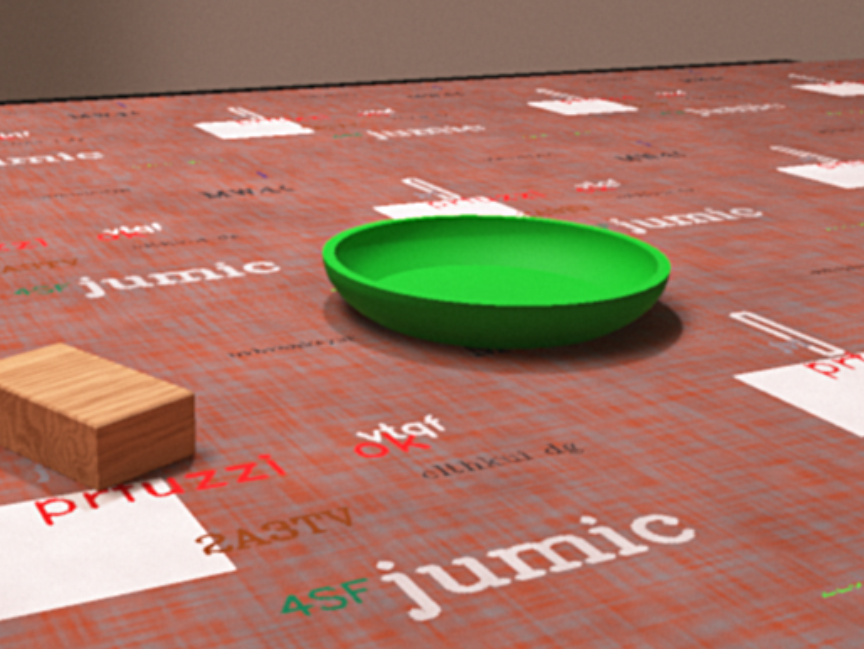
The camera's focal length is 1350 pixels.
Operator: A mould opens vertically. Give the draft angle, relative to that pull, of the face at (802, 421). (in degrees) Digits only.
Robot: 90
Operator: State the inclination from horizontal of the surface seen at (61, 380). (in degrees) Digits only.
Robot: 0
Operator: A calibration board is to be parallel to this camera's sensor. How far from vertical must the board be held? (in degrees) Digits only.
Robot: 18
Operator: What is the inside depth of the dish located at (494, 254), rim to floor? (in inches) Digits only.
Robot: 0.8
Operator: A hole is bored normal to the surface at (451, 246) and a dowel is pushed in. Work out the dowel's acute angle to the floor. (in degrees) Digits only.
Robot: 40
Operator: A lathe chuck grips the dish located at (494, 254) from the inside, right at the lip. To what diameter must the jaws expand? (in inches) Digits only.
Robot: 5.3
